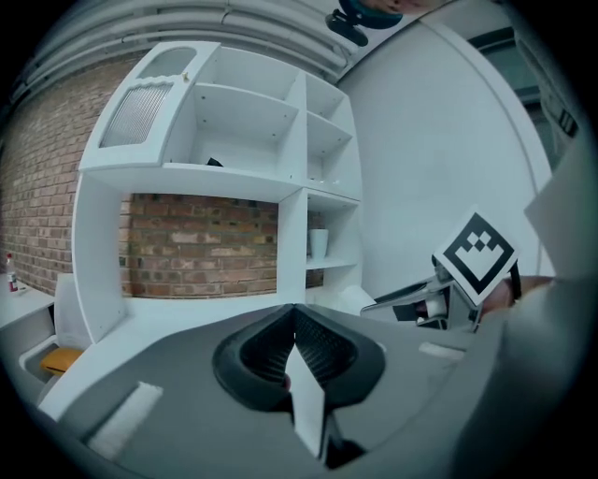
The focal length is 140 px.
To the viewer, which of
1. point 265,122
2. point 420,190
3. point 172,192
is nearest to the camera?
point 172,192

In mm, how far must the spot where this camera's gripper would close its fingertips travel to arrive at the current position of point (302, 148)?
484

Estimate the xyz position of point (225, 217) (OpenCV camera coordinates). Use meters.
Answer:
(-0.338, -0.096, 0.607)

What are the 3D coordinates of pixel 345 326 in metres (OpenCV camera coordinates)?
(0.027, 0.050, 0.071)

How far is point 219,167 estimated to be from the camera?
31.5 cm

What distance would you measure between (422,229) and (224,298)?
102.2 centimetres

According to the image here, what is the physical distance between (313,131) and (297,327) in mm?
723

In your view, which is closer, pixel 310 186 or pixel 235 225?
pixel 310 186

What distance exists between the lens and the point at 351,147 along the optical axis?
0.582 metres

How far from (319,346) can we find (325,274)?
69.4cm

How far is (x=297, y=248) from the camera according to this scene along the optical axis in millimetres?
461

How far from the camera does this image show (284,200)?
0.575m

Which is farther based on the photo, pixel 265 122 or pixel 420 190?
pixel 420 190

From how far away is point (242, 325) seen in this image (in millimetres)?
72

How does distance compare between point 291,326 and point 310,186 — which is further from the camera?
point 310,186

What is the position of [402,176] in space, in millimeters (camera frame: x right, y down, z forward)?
(616, -368, 689)

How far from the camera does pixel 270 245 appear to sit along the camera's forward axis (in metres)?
0.714

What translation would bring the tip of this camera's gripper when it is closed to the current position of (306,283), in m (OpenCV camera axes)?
(0.042, 0.217, 0.714)

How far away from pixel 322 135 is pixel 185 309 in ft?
3.199

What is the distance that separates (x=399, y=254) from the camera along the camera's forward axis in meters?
0.718

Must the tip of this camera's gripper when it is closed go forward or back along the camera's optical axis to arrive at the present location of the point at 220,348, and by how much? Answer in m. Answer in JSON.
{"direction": "back", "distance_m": 0.061}

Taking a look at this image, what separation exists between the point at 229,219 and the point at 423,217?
0.989 m

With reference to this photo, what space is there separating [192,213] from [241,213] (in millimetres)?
222

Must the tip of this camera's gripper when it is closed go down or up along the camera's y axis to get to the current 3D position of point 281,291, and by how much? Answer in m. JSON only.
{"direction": "down", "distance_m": 0.175}

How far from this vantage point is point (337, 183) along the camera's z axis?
0.543 meters

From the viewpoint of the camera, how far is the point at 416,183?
62.4 cm

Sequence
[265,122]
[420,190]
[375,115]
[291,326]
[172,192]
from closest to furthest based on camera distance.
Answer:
[291,326]
[172,192]
[265,122]
[420,190]
[375,115]
